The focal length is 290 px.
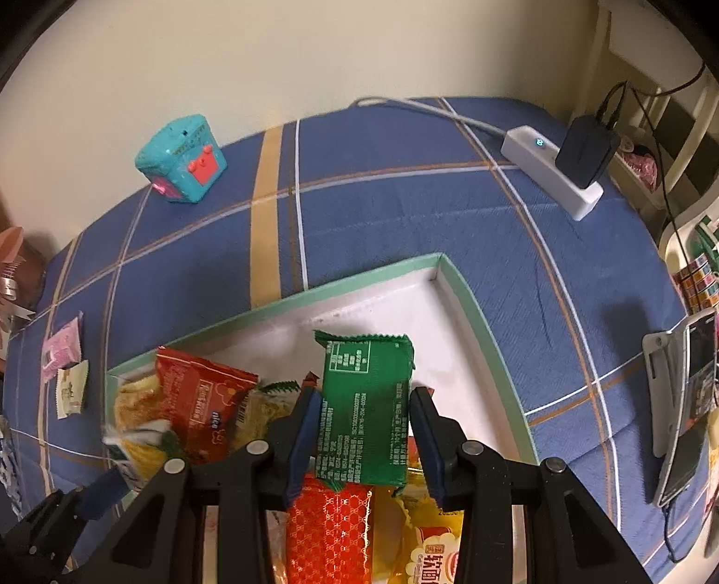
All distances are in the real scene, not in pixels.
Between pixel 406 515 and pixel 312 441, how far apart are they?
6.2 cm

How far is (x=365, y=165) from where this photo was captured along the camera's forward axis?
0.265 meters

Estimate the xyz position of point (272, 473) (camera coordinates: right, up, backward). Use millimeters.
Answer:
(-25, -51, -67)

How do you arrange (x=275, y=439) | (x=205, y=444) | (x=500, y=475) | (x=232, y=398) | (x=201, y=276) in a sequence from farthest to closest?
1. (x=201, y=276)
2. (x=232, y=398)
3. (x=205, y=444)
4. (x=275, y=439)
5. (x=500, y=475)

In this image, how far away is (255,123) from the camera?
0.323 m

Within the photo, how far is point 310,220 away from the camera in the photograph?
23.8 centimetres

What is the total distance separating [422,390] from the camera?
0.358 ft

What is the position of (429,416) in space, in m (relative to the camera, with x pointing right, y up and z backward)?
(0.025, -0.044, -0.092)

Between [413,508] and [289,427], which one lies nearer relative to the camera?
[289,427]

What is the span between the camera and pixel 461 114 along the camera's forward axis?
0.304 metres

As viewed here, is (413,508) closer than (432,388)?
Yes

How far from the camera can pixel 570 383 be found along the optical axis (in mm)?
156

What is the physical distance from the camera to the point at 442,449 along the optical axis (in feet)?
0.243

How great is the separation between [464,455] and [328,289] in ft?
0.428

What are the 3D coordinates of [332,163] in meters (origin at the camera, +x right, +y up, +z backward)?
(-0.028, 0.132, -0.271)

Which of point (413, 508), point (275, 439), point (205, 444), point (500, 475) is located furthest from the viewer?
point (205, 444)

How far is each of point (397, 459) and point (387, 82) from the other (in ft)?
1.336

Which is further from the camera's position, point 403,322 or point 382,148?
point 382,148

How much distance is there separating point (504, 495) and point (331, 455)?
78 mm

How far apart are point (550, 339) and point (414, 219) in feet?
0.467

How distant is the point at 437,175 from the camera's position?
250 millimetres

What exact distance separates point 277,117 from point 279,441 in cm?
38.5

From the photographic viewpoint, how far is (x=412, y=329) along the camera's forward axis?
18.7 centimetres
